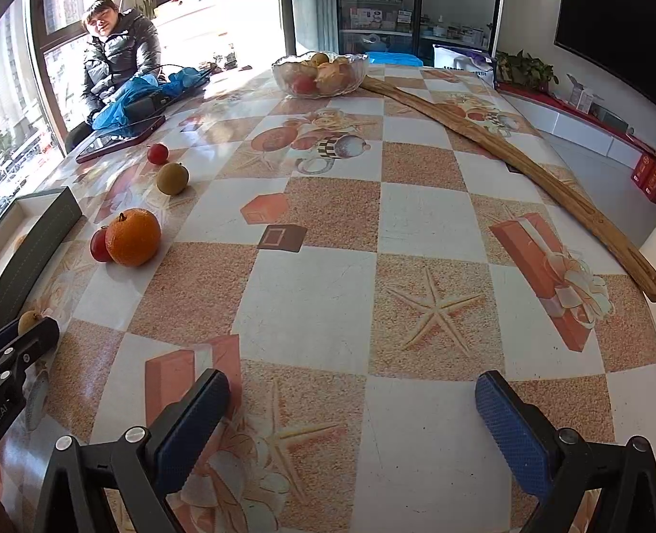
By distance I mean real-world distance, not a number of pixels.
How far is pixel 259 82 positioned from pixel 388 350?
468 millimetres

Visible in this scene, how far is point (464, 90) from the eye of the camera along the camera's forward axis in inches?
13.65

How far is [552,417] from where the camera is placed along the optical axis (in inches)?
3.44

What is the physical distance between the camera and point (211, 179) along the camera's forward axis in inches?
8.39

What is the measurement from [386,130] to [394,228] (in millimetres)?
137

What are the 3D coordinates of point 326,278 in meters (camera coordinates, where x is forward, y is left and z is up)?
(0.144, 0.001, -0.006)

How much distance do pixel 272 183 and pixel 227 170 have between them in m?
0.05

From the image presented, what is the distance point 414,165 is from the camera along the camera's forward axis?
0.21 metres

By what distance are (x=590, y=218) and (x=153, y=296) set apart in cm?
28.9

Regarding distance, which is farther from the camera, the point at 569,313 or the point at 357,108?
the point at 357,108

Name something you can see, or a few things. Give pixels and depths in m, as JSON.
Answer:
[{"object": "long wooden stick", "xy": [515, 151], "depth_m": 0.206}]

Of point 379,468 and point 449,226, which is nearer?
point 379,468

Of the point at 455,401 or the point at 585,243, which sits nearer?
the point at 455,401

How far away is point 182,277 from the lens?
5.94 inches

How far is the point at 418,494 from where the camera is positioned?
0.08m

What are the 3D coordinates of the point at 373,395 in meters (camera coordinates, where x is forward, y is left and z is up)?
(0.106, -0.017, -0.050)

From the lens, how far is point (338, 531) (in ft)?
0.24

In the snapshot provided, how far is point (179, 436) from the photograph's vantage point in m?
0.07
